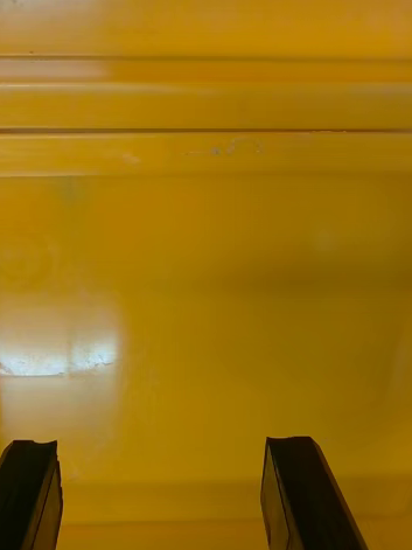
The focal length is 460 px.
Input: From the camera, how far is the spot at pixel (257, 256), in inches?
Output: Around 10 inches.
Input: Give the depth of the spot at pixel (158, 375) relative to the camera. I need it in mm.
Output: Around 275 millimetres.
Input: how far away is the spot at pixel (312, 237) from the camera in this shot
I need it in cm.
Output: Around 24 centimetres.
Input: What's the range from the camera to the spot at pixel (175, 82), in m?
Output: Around 0.14 metres.
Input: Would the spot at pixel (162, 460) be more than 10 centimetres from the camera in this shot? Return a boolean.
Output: True
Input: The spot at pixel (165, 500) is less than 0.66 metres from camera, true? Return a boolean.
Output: True
